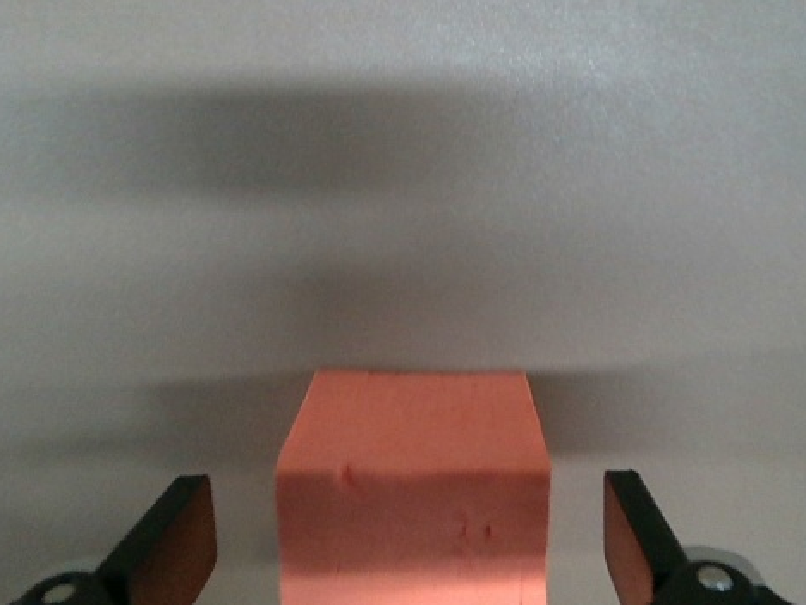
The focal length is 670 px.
Operator: my fingertips and the block at [411, 513]: how far apart?
A) 0.3 in
B) 0.7 in
Robot: B) 0.7 in
